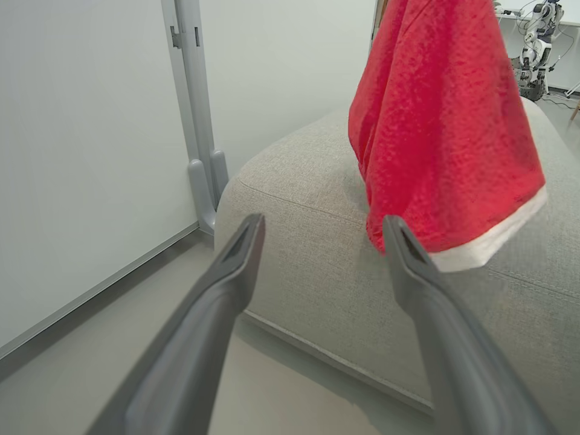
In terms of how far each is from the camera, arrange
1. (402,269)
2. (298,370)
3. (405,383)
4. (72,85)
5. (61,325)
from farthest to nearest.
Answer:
(61,325), (298,370), (72,85), (405,383), (402,269)

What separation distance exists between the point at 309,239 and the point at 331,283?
60 millimetres

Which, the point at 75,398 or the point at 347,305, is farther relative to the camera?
the point at 75,398

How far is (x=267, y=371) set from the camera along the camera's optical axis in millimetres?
526

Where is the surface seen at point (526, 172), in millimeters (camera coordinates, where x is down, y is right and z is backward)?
(-35, 187, -212)

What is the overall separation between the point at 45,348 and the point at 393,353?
2.016 ft

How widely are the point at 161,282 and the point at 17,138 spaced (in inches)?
15.42

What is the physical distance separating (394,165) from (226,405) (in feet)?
1.513

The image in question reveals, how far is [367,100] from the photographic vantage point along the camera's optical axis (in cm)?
26.5

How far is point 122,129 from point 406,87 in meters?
0.493

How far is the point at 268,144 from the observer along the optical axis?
90.6 centimetres

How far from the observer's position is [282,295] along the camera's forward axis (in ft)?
1.363

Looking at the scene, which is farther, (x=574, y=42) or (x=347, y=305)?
(x=574, y=42)

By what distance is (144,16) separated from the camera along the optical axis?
490 mm

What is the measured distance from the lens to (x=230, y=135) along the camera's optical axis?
0.756 metres

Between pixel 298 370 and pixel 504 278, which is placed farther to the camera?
pixel 298 370

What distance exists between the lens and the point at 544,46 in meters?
1.990

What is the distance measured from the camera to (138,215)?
614mm

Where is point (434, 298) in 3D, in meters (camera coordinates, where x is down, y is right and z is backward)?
(0.021, 0.037, -0.073)

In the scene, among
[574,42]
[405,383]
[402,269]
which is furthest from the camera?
[574,42]

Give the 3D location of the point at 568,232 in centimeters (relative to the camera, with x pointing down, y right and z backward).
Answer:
(1.7, 31.3, -29.5)

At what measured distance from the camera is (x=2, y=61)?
366mm

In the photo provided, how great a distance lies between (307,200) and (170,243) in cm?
45.5
